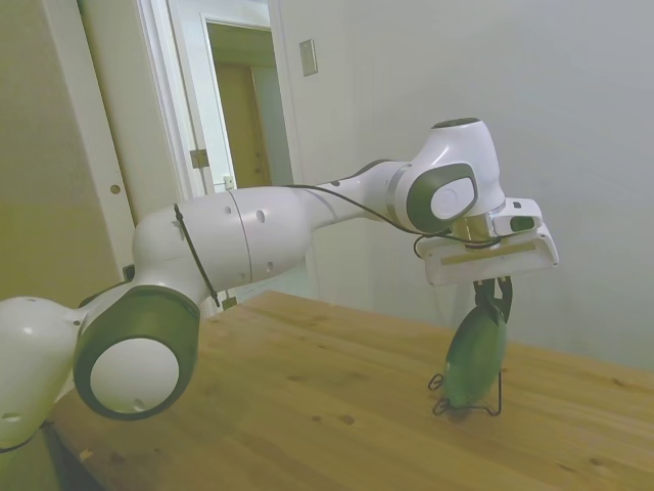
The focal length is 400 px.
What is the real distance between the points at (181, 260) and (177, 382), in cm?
11.5
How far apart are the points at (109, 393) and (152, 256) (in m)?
0.13
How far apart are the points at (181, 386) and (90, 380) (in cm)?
7.4
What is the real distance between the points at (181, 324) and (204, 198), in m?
0.14
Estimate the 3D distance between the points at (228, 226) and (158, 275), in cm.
8.3
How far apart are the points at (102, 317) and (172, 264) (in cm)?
7.6
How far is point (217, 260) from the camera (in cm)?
41.0
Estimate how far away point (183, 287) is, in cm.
40.4
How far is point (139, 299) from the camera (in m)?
0.37
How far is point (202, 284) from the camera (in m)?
0.42
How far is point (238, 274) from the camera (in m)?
0.43
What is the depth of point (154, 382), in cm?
34.7
